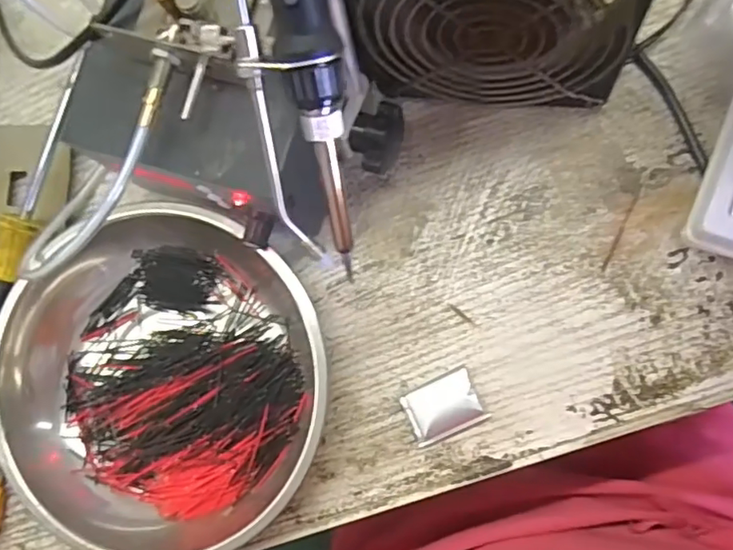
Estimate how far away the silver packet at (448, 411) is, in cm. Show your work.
Opposite edges: (410, 424), (476, 393)
Real size ≈ 3.9 cm
Apparent size = √((476 − 410)² + (424 − 393)²) = 73 px
Focal length ≈ 560 px
Distance from the camera = focal length × real size ÷ apparent size = 560 × 3.9 ÷ 73 = 29.9 cm
